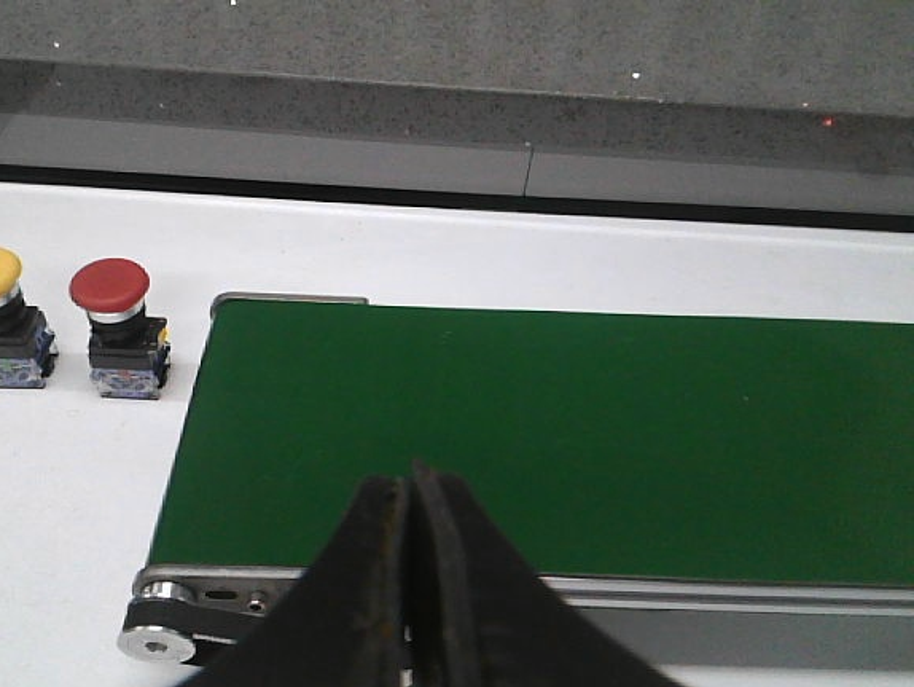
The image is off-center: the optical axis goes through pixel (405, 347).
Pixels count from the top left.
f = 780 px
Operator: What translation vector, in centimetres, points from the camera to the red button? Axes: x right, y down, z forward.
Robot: -15.0, -3.1, 39.8
